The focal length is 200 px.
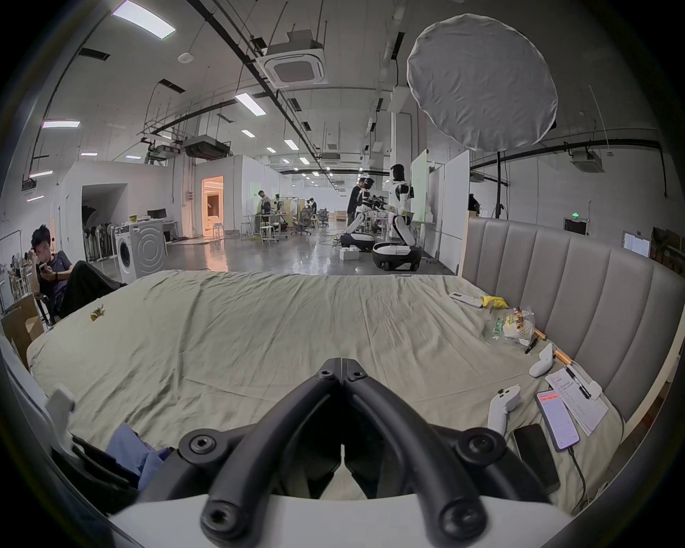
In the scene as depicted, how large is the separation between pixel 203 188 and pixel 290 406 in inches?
338.56

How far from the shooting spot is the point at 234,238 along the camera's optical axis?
6.01 m

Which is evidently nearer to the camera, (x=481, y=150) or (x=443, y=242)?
(x=481, y=150)

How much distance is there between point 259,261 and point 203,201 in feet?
16.95

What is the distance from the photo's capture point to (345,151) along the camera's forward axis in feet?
22.54

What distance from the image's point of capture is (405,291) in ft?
2.79

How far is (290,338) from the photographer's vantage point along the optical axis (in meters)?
0.51

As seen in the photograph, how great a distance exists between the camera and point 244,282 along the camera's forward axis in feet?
2.94

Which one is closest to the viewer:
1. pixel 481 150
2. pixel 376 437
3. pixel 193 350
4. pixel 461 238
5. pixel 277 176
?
pixel 376 437

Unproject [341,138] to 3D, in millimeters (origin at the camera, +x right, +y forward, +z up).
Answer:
(-62, 6707, 5245)

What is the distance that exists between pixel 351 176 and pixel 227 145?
489.4 cm

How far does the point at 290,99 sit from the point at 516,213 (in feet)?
27.59

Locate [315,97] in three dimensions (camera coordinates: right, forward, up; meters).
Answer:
(-0.889, 4.909, 5.759)

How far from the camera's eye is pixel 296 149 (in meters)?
6.72

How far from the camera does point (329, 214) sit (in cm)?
688.4

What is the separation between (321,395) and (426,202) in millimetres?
4102

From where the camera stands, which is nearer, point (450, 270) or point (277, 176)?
point (450, 270)

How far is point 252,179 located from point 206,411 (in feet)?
26.19

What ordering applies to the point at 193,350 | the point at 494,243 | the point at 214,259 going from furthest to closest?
the point at 214,259 → the point at 494,243 → the point at 193,350

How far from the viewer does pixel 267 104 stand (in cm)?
403.9

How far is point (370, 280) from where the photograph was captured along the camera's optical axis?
993 mm

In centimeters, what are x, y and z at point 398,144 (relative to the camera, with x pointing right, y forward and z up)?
(168.0, 514.6, 391.4)

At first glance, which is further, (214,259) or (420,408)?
(214,259)
